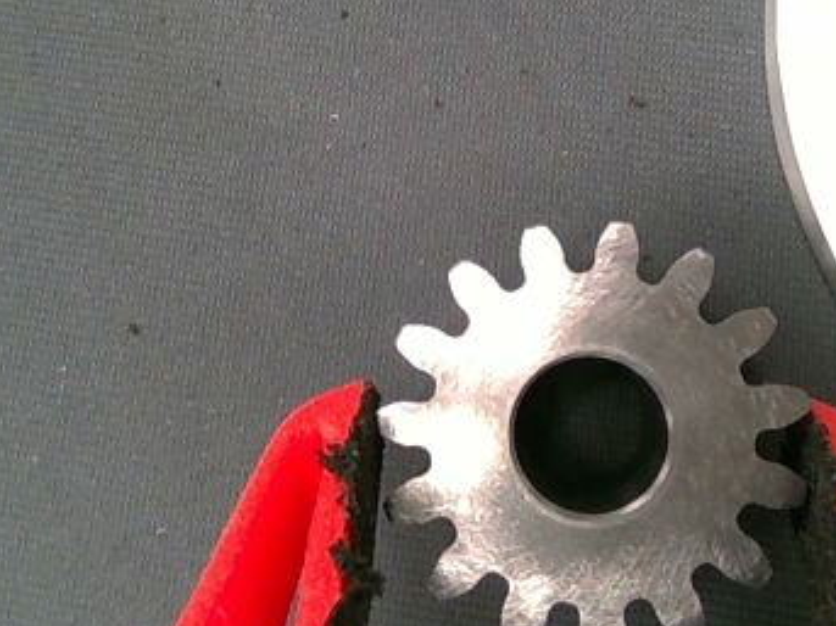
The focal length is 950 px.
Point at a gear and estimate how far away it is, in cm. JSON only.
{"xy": [617, 556], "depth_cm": 9.0}
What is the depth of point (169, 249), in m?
0.120
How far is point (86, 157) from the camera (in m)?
0.122
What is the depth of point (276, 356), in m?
0.117
